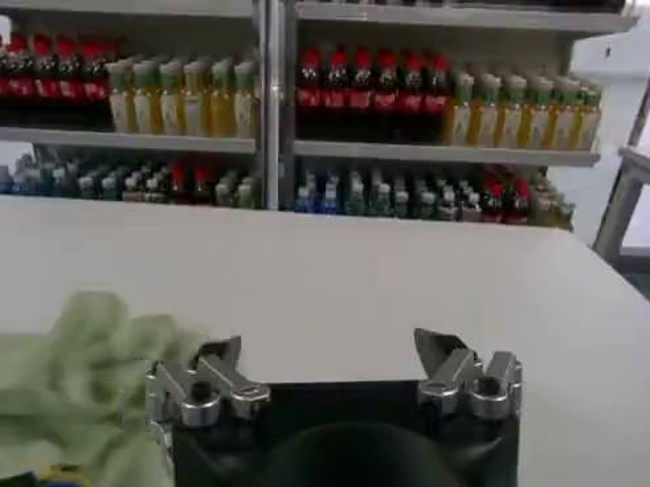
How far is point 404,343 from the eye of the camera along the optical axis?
370 mm

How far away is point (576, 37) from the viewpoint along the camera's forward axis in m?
1.44

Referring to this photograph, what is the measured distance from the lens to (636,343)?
387mm

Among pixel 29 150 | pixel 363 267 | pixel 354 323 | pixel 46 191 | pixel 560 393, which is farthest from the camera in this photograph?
pixel 29 150

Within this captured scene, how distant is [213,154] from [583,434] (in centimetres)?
139.9

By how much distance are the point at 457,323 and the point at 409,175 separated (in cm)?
118.0

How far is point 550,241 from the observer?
0.57 metres

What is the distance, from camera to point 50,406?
0.28 m

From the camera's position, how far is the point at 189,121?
1.28 metres

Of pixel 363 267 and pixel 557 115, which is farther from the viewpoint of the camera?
pixel 557 115

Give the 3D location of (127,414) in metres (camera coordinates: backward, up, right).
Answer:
(-0.280, -0.111, -0.129)

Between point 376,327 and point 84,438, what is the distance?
0.773 ft

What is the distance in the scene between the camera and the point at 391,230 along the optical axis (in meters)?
0.58

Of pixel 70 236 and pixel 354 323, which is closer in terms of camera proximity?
pixel 354 323

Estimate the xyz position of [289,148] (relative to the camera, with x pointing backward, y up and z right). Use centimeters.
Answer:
(-126.8, 27.2, -10.4)

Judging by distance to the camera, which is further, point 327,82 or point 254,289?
point 327,82

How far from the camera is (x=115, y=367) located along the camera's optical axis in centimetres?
32.1

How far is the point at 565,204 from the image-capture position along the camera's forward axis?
135.0cm

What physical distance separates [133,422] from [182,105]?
1161 millimetres

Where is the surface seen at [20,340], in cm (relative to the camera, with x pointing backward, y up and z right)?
(-34.4, -7.8, -24.5)

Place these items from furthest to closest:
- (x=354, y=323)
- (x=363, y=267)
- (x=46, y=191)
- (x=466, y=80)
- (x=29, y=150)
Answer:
(x=29, y=150)
(x=46, y=191)
(x=466, y=80)
(x=363, y=267)
(x=354, y=323)

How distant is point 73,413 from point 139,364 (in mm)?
57

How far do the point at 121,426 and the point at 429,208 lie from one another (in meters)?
1.18
